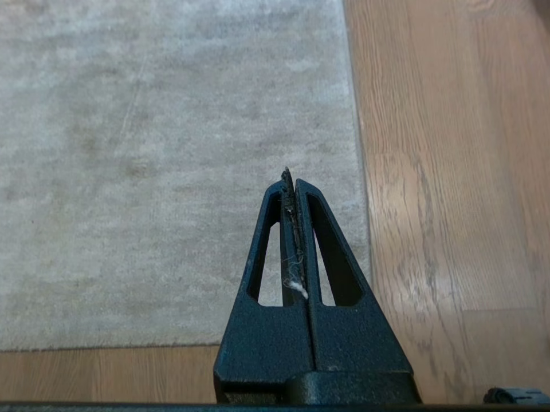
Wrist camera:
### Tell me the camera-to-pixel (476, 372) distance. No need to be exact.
61 cm.

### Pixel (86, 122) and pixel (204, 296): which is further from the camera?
Pixel (86, 122).

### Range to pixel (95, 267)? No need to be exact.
67 cm.

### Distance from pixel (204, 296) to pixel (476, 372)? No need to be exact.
47 cm.

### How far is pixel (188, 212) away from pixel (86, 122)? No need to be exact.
30 cm.

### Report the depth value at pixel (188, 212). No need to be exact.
69 cm.

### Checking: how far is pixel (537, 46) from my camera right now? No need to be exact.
79 cm.

